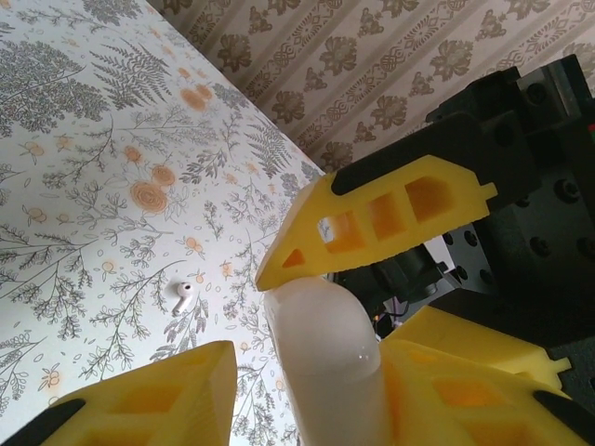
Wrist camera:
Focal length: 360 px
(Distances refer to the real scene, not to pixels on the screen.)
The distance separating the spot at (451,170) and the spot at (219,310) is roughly 0.321 m.
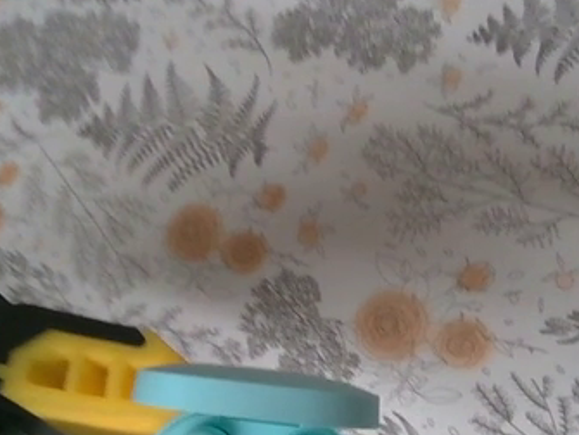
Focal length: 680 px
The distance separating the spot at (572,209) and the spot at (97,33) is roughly 0.383 m.
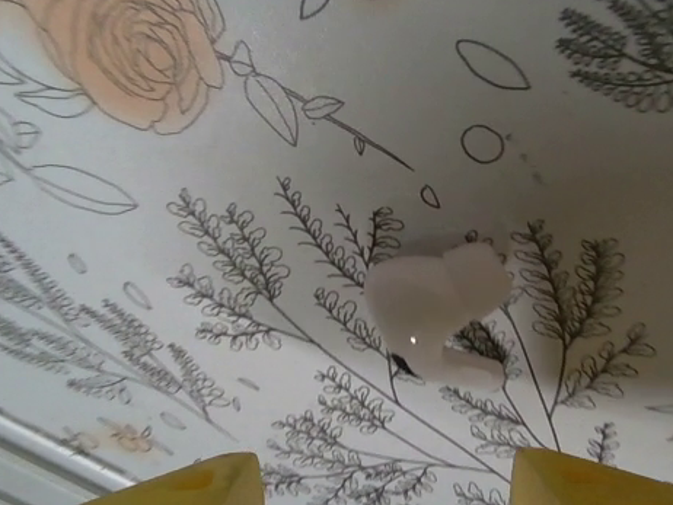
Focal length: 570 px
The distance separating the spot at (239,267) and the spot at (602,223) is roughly 0.063 m.
